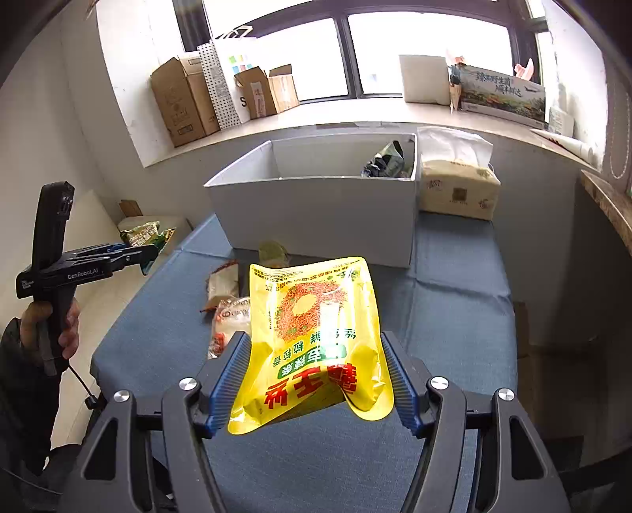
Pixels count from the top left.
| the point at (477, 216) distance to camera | 32.7 centimetres. |
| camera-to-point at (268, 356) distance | 10.2 centimetres. |
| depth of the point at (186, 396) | 6.2 centimetres. |
